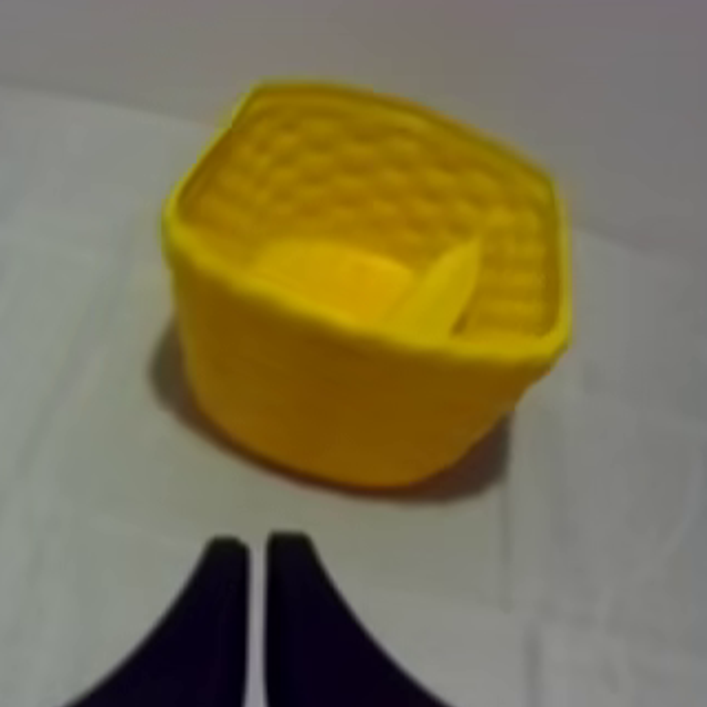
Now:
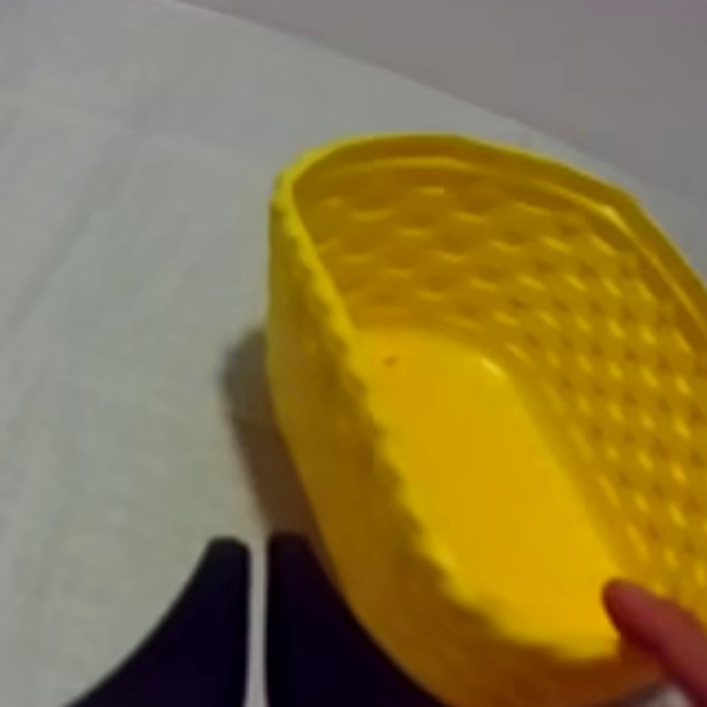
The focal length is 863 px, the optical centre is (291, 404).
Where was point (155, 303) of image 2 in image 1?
[152, 438]
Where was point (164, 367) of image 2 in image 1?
[164, 501]
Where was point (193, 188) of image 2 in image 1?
hidden
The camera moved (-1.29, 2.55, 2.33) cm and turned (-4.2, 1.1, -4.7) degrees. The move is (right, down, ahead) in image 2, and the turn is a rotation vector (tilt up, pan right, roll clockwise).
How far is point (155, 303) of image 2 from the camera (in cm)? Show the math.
Same point in image 1: (152, 438)
Lens distortion: small
With the camera's turn undone = (152, 438) rotated by (4.2, -1.1, 4.7) degrees = (135, 363)
Parallax in y = 363 - 303 = 60 px
Pixels from centre = 363 - 404 = -41 px
Depth = (focal length * move down - pixels from centre * move ahead) / parallax = (863 * 2.55 - (-41) * 2.33) / 60 = (2200.65 - (-95.53)) / 60 = 2296.18 / 60 = 38.3 cm
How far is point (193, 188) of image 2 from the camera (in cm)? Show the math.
Same point in image 1: hidden, so can't triangulate
Estimated depth ≈ 43.9 cm
